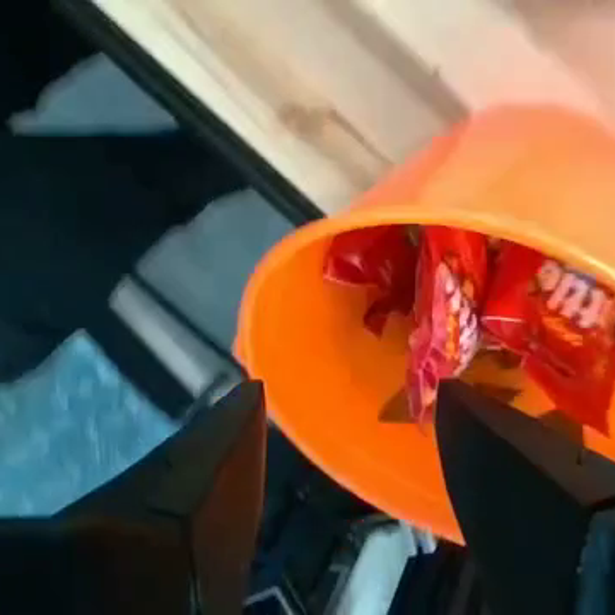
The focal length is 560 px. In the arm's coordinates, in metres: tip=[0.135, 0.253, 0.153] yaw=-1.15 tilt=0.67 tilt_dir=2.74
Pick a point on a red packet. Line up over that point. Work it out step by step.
Red packet: at (453, 263)
Going straight down, the gripper lands at: (513, 153)
Offset right in the image ≈ -0.004 m
Offset up in the image ≈ -0.024 m
Image right, in the arm's axes = (cos(yaw), sin(yaw)) = (cos(-1.15), sin(-1.15)) = (0.408, -0.913)
Image up, in the arm's axes = (-sin(yaw), cos(yaw)) = (0.913, 0.408)
Move = offset right × image right + offset up × image up = -0.004 × (0.408, -0.913) + (-0.024) × (0.913, 0.408) = (-0.024, -0.006) m
Target = tip + move = (0.135, 0.253) + (-0.024, -0.006) = (0.111, 0.247) m
Distance to move = √((-0.024)² + (-0.006)²) = 0.025 m
Already lined up (within 0.02 m)? 0.025 ≥ 0.02, so no
